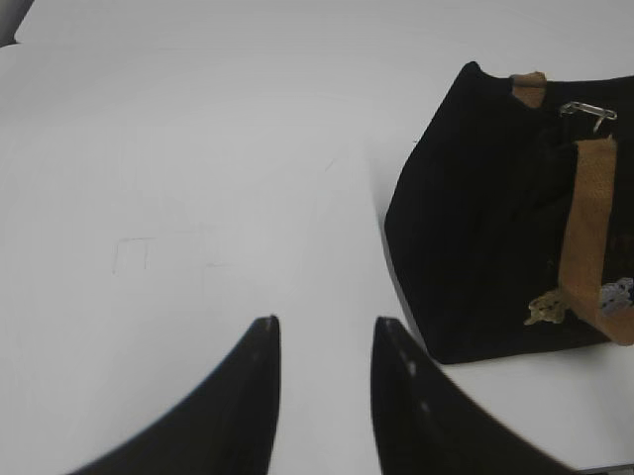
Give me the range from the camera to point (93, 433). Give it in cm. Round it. Maybe 26 centimeters.
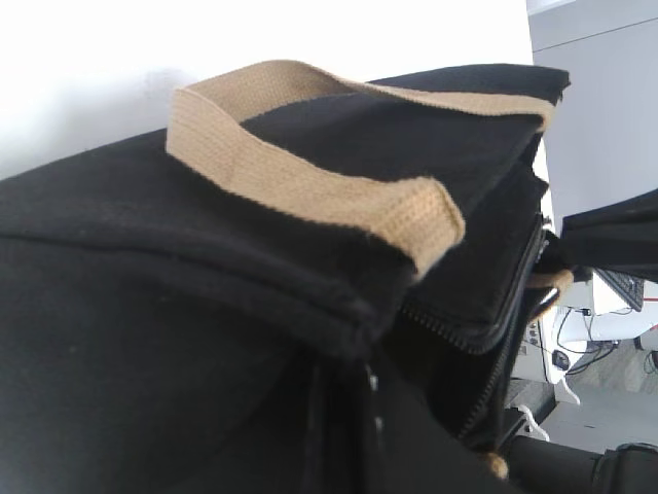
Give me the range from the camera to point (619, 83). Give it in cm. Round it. Maybe 116 centimeters.
